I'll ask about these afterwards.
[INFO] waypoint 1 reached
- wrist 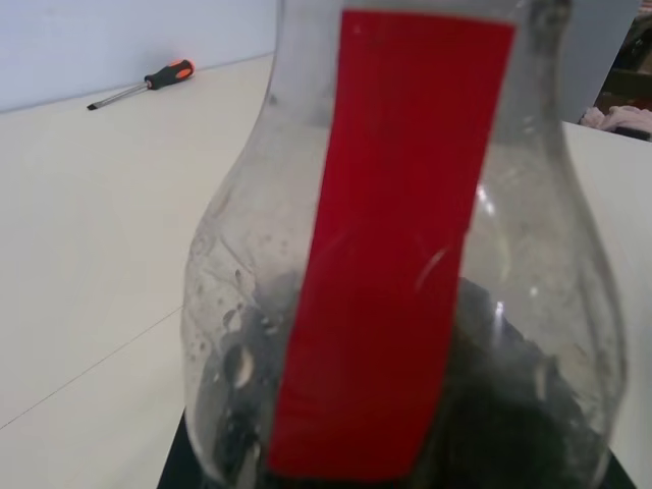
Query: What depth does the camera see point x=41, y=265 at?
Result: 28.1 cm.
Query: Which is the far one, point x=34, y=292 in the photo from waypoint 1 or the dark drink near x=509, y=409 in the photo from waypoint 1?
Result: Point x=34, y=292 in the photo from waypoint 1.
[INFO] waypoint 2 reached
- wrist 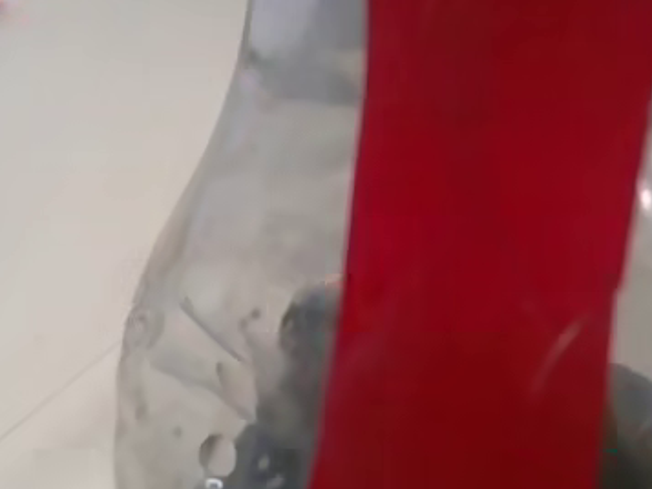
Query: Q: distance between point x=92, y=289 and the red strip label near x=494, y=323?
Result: 31.1 cm.
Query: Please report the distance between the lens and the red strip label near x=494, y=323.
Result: 6.6 cm.
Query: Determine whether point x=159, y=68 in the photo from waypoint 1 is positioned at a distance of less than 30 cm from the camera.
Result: No.
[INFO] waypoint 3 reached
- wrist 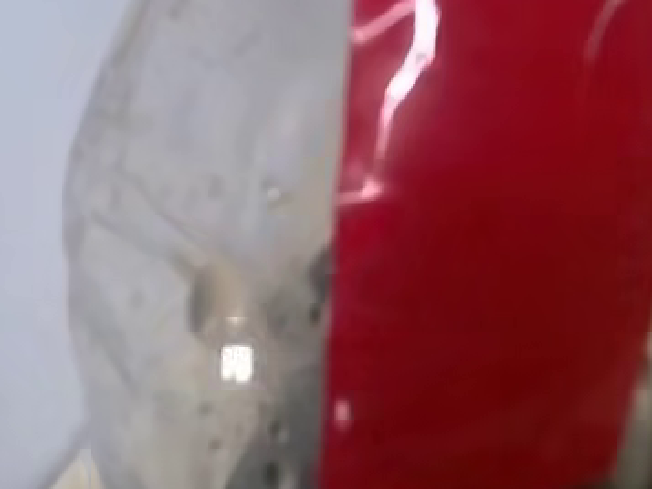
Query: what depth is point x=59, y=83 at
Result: 49.8 cm.
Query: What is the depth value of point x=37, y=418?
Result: 49.8 cm.
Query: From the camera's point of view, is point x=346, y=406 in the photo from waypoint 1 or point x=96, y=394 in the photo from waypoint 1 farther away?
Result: Point x=96, y=394 in the photo from waypoint 1.
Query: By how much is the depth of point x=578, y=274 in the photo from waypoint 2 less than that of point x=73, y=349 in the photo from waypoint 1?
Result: 16.1 cm.
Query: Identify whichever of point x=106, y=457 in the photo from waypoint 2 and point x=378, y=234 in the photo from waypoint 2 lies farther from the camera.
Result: Point x=106, y=457 in the photo from waypoint 2.
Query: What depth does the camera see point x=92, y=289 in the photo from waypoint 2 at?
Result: 35.0 cm.
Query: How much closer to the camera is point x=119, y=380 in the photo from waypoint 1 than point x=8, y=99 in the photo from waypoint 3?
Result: 27.2 cm.
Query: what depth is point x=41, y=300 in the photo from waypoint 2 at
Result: 34.2 cm.
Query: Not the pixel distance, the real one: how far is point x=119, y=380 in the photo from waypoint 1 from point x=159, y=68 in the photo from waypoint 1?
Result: 55.1 cm.
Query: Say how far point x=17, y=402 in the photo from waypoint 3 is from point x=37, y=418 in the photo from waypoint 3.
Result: 1.8 cm.
